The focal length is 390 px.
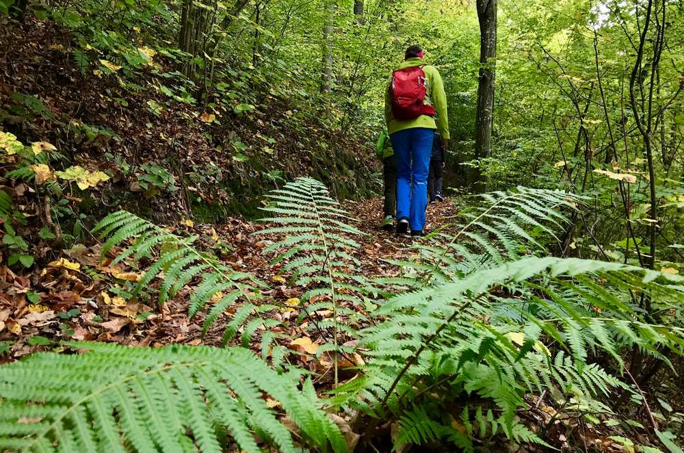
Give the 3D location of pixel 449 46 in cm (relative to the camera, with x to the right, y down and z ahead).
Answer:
(363, -609, 1338)

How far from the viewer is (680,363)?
2.84 m

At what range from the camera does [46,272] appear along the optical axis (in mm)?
2830

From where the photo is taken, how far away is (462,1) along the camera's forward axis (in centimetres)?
1154

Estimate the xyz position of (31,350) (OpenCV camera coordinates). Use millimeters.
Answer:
(-1771, 709, 2254)

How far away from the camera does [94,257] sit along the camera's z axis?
3.14 m

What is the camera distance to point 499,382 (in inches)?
53.2

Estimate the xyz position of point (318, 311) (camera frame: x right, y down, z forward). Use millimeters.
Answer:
(-173, 621, 2900)

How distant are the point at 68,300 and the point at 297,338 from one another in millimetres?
1615

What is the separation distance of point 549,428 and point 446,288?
1.15 m

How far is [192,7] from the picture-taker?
5.65 metres

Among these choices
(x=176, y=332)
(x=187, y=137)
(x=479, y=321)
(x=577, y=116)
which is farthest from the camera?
(x=187, y=137)

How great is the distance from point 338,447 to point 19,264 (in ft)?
9.32

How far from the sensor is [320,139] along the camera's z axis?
8.13 metres

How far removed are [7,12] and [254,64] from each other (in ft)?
14.2

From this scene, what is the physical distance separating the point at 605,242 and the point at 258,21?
696cm

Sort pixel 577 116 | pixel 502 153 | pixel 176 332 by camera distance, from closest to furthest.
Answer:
pixel 176 332 < pixel 577 116 < pixel 502 153

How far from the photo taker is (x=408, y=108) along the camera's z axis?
4.68 m

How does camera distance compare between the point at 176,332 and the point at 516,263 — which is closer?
the point at 516,263

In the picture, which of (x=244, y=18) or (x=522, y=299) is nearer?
(x=522, y=299)

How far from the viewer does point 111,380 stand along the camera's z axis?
846 millimetres

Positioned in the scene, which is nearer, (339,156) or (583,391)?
(583,391)

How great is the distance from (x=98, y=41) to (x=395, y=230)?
4.17 metres
